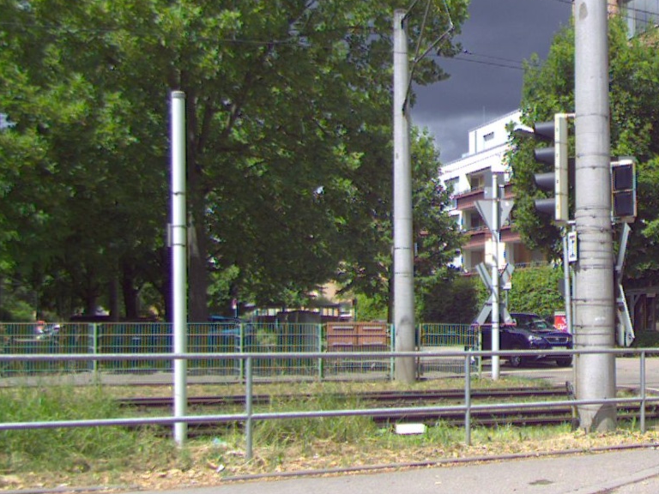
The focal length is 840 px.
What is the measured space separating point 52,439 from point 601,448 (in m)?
4.87

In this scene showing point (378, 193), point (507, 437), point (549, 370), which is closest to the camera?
point (507, 437)

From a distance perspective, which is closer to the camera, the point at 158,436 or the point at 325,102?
the point at 158,436

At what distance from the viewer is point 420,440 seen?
7757mm

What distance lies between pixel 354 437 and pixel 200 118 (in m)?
14.7

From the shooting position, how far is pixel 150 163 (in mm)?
21270

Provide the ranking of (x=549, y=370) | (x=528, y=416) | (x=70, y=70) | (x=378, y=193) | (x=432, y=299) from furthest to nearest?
(x=432, y=299), (x=378, y=193), (x=549, y=370), (x=70, y=70), (x=528, y=416)

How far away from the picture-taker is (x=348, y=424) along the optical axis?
837 cm

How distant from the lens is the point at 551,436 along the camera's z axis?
7.89 metres

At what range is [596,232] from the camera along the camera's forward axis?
8494 mm

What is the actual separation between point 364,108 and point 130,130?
489 centimetres

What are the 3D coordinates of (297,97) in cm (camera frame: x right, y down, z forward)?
(-58, -304, 1866)

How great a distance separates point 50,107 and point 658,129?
59.5 ft

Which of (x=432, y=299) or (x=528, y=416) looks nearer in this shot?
(x=528, y=416)

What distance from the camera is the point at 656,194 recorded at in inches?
998

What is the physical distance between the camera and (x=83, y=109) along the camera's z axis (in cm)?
1768

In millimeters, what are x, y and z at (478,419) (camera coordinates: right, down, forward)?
(1784, 1991, 9949)

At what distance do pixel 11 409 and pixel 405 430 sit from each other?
11.3 ft

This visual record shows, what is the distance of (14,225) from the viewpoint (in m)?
18.3

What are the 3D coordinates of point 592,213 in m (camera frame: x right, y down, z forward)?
(2.73, -0.35, 8.50)

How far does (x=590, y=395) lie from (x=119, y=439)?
173 inches

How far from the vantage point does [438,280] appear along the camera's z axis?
4711 cm

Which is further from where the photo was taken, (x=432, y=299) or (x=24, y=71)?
(x=432, y=299)
